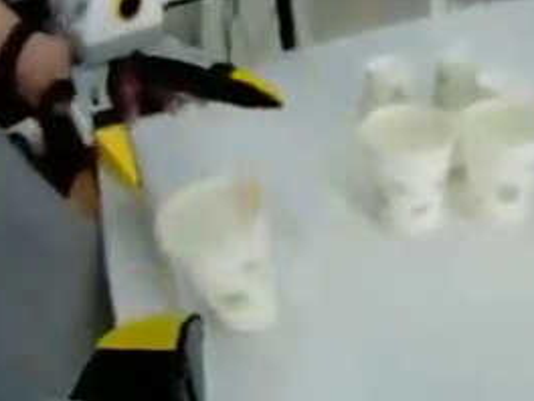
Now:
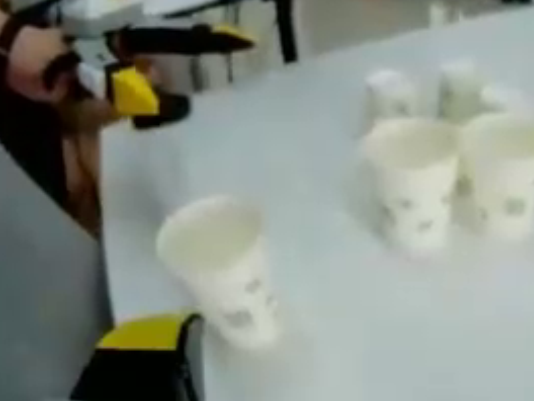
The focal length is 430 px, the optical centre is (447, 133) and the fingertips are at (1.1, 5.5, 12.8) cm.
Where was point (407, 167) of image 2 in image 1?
[402, 153]
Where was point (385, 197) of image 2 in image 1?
[380, 182]
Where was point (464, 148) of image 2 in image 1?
[459, 135]
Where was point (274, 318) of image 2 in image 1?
[269, 300]
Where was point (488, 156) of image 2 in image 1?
[483, 143]
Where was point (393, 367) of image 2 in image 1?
[386, 350]
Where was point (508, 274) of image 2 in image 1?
[503, 260]
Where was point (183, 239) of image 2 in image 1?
[180, 222]
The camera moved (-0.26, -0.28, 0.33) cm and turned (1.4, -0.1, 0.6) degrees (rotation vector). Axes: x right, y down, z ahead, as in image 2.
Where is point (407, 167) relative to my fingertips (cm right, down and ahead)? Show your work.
Match in image 1: (402, 153)
Lens distortion: small
With the camera's turn undone = (402, 153) rotated by (-1.4, 0.1, -0.6) degrees = (403, 164)
Disparity in x = 403 - 407 = -4 px, too small to triangulate
Estimated depth: about 30.4 cm
Right of the camera = (x - centre x) * depth / focal length = (407 - 447) * 30.4 / 430 = -2.8 cm
Down from the camera = (y - centre y) * depth / focal length = (167 - 133) * 30.4 / 430 = 2.4 cm
From the fingertips = (right, down, depth) - fingertips = (-2.8, 2.4, 30.4) - (1.1, 5.5, 12.8) = (-3.9, -3.1, 17.6) cm
Would closing now pinch that exact spot? no
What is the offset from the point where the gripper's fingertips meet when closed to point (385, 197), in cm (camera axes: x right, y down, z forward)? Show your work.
Match in image 1: (380, 182)
Lens distortion: small
With the camera's turn undone = (380, 182) rotated by (-1.4, 0.1, -0.6) degrees = (381, 193)
Disparity in x = 381 - 385 = -4 px, too small to triangulate
Estimated depth: about 31.4 cm
Right of the camera = (x - centre x) * depth / focal length = (385 - 447) * 31.4 / 430 = -4.5 cm
Down from the camera = (y - centre y) * depth / focal length = (197 - 133) * 31.4 / 430 = 4.7 cm
From the fingertips = (right, down, depth) - fingertips = (-4.5, 4.7, 31.4) - (1.1, 5.5, 12.8) = (-5.6, -0.8, 18.6) cm
Would closing now pinch that exact spot? no
